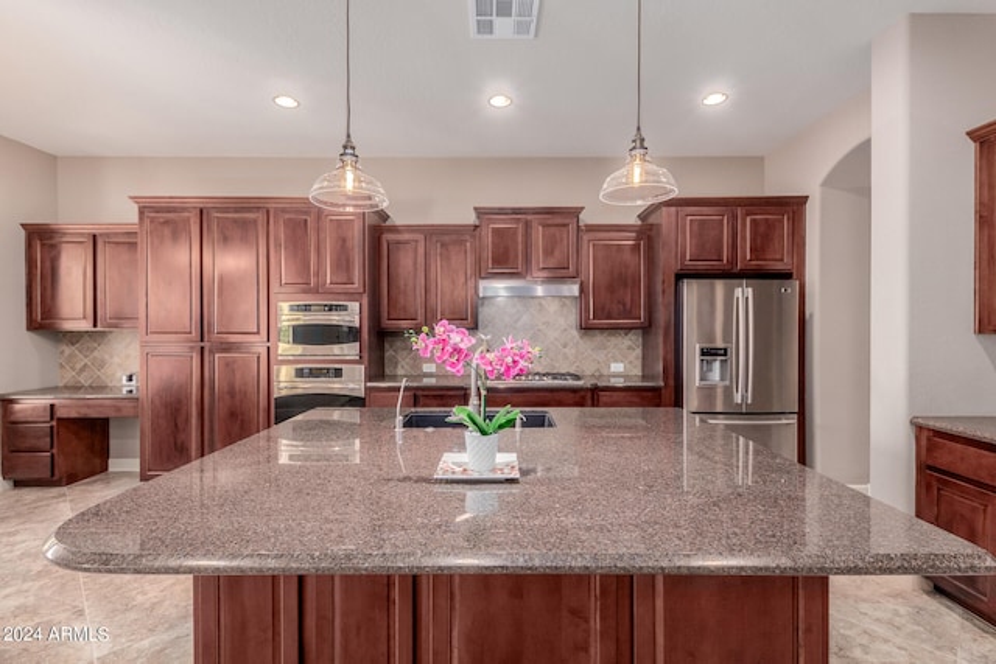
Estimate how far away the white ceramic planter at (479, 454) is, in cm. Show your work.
Edge pixels: (479, 433), (480, 473)
Physical span ≈ 12.1 cm
Span in the image = √((480 − 479)² + (473 − 433)²) = 40 px
Focal length ≈ 520 px
Depth = focal length × physical span ÷ span in the image = 520 × 12.1 ÷ 40 = 157.3 cm
